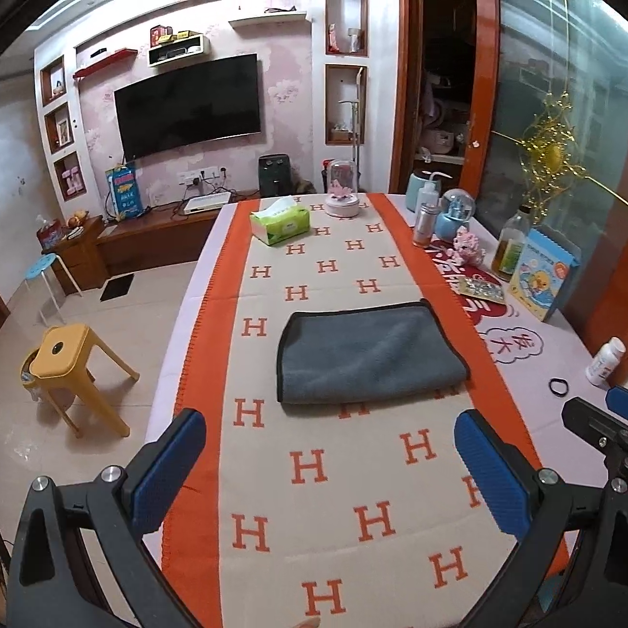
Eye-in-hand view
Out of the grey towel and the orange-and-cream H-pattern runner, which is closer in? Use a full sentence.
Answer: Between the grey towel and the orange-and-cream H-pattern runner, the lens is nearest to the orange-and-cream H-pattern runner.
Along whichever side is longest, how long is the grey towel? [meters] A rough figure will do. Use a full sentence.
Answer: The span of the grey towel along its longest direction is 0.30 metres.
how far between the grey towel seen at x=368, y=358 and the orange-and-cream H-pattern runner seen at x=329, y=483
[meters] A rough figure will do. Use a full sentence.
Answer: As the crow flies, the grey towel to the orange-and-cream H-pattern runner is 0.20 metres.
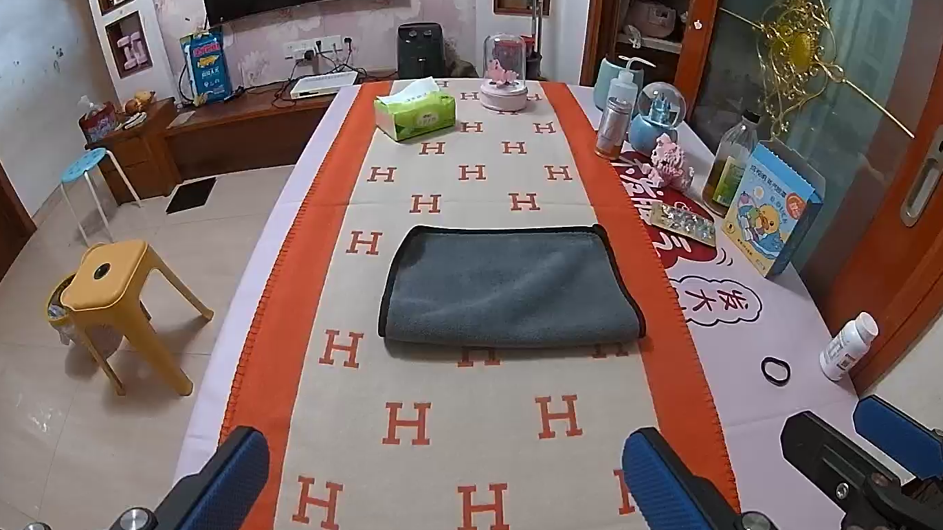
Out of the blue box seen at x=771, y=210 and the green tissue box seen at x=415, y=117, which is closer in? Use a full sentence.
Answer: Between the blue box seen at x=771, y=210 and the green tissue box seen at x=415, y=117, the lens is nearest to the blue box.
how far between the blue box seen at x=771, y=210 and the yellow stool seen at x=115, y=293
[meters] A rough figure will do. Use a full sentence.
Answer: As the crow flies, the blue box seen at x=771, y=210 to the yellow stool is 1.51 metres.
